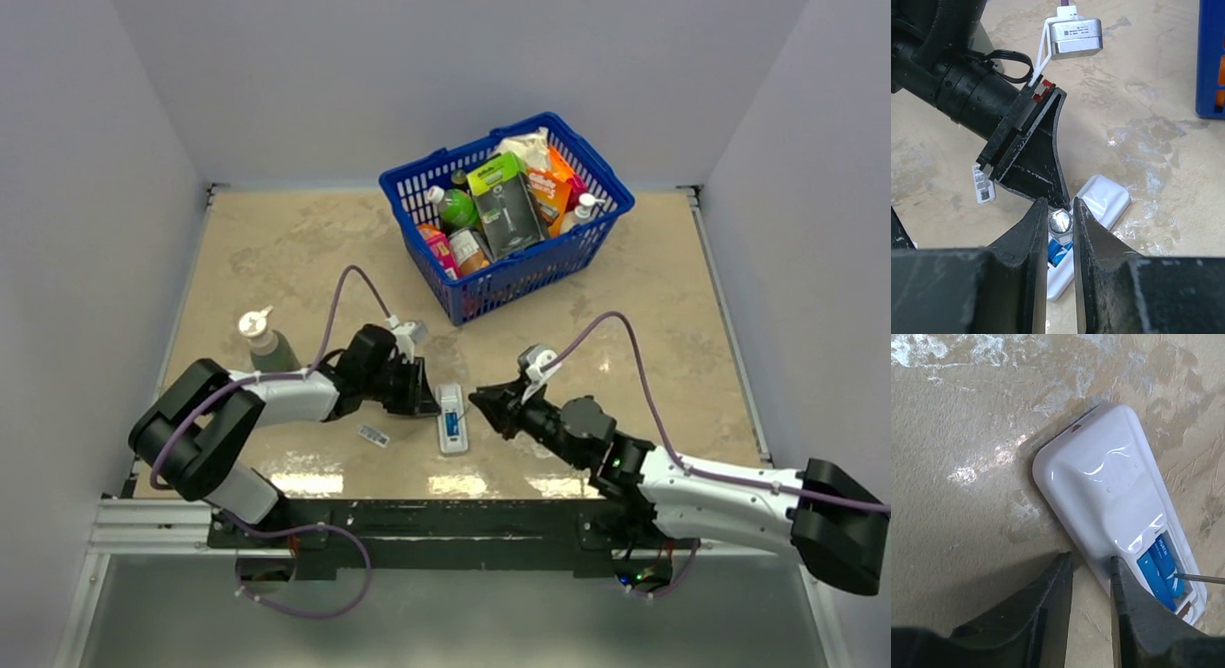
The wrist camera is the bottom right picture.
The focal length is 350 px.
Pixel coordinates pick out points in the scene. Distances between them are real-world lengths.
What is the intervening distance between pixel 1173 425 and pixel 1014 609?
124 millimetres

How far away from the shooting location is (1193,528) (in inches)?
7.77

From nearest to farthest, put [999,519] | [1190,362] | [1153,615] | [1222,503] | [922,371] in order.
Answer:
[1153,615] → [922,371] → [999,519] → [1190,362] → [1222,503]

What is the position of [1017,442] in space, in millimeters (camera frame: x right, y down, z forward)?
(-14, -21, 131)

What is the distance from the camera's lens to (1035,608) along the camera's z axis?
90 millimetres

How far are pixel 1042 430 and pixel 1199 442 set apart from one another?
0.096m

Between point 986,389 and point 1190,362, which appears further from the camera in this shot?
point 1190,362

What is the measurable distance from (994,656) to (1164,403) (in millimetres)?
143

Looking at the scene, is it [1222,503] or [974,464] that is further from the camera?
[1222,503]

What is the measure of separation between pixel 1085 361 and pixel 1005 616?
0.100 metres

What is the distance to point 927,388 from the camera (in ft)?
0.370

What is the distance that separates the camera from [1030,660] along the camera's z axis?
0.261 feet

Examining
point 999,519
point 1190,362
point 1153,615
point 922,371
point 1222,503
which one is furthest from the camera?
point 1222,503

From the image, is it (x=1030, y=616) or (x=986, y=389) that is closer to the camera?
(x=1030, y=616)

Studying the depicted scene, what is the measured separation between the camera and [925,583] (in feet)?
0.411

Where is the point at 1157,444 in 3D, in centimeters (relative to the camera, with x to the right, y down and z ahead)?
(4.9, -2.8, 16.7)

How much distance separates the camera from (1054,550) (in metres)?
0.150

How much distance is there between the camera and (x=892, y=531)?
0.117m

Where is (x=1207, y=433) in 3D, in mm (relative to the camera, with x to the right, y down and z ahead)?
(82, -38, 185)

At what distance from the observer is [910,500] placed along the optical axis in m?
0.117

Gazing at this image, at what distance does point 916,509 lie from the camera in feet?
0.390

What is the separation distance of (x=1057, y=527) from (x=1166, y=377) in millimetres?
87

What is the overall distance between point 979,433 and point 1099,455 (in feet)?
0.137
